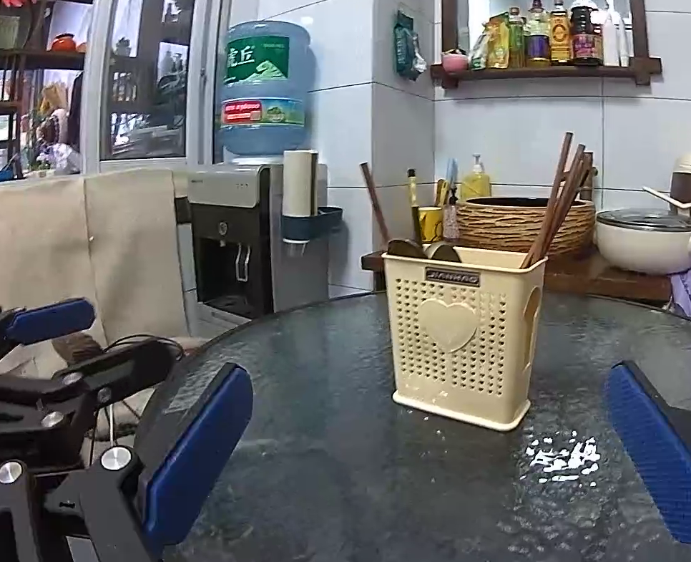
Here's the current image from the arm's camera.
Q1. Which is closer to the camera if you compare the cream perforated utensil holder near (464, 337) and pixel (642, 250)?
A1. cream perforated utensil holder near (464, 337)

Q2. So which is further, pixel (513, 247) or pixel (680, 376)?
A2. pixel (513, 247)

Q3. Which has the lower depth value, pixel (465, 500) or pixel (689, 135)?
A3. pixel (465, 500)

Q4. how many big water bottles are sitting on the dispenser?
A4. just one

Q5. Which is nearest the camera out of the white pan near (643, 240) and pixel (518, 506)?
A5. pixel (518, 506)

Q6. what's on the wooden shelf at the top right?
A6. a row of bottles

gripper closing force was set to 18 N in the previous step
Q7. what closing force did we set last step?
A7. It was set to 18 N.

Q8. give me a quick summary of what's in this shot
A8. A gripper's blue-tipped fingers reach over a round glass table holding a cream utensil basket, with a water dispenser and kitchen items behind it.

